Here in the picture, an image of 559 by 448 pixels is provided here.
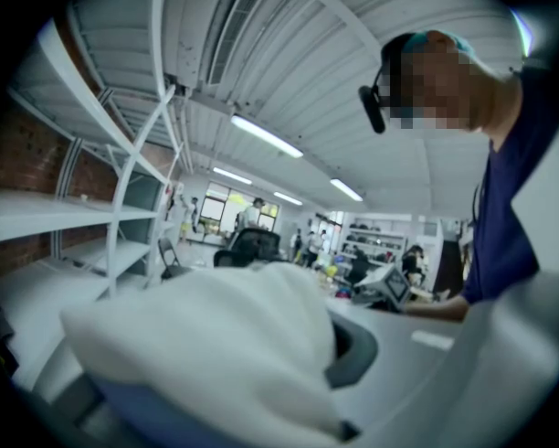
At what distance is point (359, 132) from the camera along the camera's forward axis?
5.453ft

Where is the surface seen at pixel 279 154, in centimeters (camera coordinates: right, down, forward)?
(-1.7, -156.9, 290.1)

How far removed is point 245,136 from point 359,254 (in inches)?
162.88

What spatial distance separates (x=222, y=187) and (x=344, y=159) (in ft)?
12.38

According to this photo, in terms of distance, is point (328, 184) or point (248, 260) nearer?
point (248, 260)

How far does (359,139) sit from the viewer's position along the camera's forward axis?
1806 millimetres

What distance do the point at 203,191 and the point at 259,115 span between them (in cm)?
338.2

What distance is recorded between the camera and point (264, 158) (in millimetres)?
3251

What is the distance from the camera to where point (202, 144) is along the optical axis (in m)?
3.11

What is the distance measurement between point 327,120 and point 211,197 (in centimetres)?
404.2

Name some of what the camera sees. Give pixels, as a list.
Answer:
- garment (218,354)

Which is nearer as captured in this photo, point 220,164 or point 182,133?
point 182,133

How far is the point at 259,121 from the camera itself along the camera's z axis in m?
2.01

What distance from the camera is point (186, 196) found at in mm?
4162

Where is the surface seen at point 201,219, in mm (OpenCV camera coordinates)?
(-2648, -147, 4341)

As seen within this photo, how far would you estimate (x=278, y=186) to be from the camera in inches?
165.02

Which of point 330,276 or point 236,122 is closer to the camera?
point 330,276

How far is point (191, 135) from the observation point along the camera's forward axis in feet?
8.92
